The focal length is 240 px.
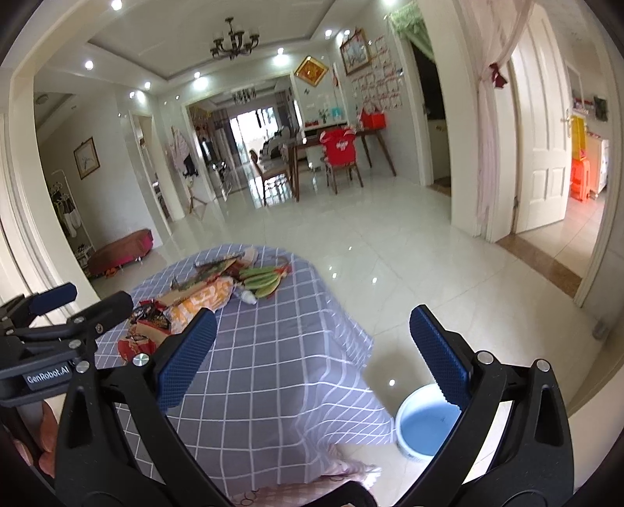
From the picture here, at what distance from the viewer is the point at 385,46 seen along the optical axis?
204.7cm

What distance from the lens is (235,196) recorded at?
4.179m

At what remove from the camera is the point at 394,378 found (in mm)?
824

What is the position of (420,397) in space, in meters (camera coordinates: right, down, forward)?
(0.320, 0.472, 0.558)

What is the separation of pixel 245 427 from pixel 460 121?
178.1 centimetres

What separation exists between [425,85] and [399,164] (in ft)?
3.708

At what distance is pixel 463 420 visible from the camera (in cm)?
4.2

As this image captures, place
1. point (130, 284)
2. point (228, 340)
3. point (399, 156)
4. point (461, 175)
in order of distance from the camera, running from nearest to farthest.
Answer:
point (228, 340)
point (461, 175)
point (130, 284)
point (399, 156)

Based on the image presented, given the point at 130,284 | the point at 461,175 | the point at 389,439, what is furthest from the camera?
the point at 130,284

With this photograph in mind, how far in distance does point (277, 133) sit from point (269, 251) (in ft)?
16.613

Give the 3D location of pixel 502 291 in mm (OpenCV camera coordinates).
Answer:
(1039, 280, 1006)

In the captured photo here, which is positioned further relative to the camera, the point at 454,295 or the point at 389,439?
the point at 454,295

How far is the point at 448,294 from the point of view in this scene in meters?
1.133

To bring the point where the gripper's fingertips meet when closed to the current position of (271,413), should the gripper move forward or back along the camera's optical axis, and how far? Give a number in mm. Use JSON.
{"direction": "forward", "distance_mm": 81}

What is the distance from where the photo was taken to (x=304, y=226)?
2318mm

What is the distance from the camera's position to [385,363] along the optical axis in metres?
0.898

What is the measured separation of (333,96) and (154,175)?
3550 mm

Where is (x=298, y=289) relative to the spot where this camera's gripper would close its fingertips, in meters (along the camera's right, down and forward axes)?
(-0.028, 0.047, 0.274)

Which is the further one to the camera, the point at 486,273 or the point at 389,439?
the point at 486,273

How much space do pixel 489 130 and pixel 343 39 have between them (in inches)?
123.31

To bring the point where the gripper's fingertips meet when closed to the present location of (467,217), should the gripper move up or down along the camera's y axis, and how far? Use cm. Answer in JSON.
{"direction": "up", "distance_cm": 21.0}

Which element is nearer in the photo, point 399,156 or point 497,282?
point 497,282

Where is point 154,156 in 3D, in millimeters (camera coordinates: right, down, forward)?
(-2720, -1424, 3286)

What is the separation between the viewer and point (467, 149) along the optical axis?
1.299 m

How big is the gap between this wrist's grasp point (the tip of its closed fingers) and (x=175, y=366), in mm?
80

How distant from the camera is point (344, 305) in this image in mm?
1285

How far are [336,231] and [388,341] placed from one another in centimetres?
122.8
